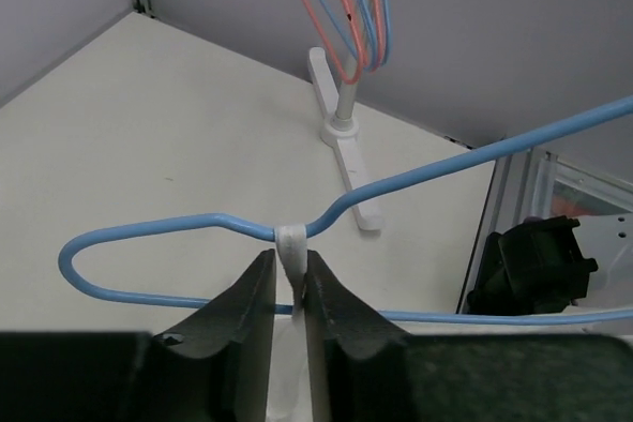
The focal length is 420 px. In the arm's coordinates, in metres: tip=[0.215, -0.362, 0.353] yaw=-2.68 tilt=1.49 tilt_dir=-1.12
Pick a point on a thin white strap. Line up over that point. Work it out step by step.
Thin white strap: pixel (291, 237)
Going straight down, the gripper lands at: (263, 417)
Offset right in the picture ~ -0.001 m
Offset up in the picture ~ -0.006 m (measured parallel to the ground, though from here the point appears above the landing spot)
Picture right, in the arm's axes = (cos(yaw), sin(yaw)) = (cos(-2.68), sin(-2.68)) = (-0.895, -0.445)
Picture up, in the arm's axes = (-sin(yaw), cos(yaw)) = (0.445, -0.895)
Move = offset right * picture right + offset up * picture up = -0.001 * (-0.895, -0.445) + (-0.006) * (0.445, -0.895) = (-0.002, 0.006) m
New position = tip + move = (0.215, -0.362) + (-0.002, 0.006) = (0.213, -0.356) m
Distance to move = sqrt((-0.002)**2 + 0.006**2) = 0.006 m
Lined up before moving (within 0.02 m)? 0.006 < 0.02, so yes
